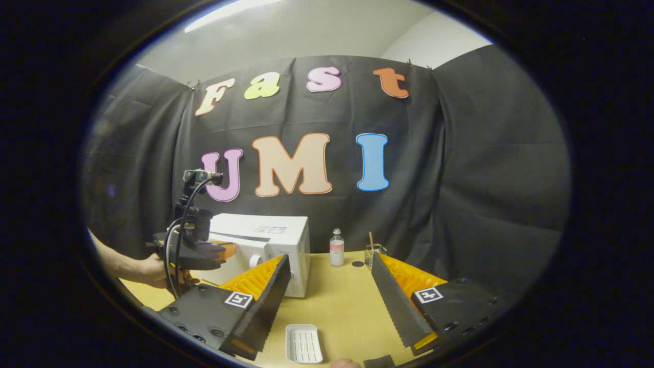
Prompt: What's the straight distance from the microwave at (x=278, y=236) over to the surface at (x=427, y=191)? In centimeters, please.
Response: 75.5cm

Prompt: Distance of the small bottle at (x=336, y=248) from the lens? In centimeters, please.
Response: 62.3cm

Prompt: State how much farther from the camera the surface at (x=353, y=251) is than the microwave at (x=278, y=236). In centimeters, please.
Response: 33.7cm

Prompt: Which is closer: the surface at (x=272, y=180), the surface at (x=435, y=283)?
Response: The surface at (x=435, y=283)

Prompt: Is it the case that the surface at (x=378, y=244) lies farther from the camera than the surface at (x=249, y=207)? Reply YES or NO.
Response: NO

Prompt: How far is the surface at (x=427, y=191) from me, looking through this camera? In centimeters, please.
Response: 74.9cm

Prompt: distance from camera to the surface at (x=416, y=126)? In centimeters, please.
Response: 73.5cm

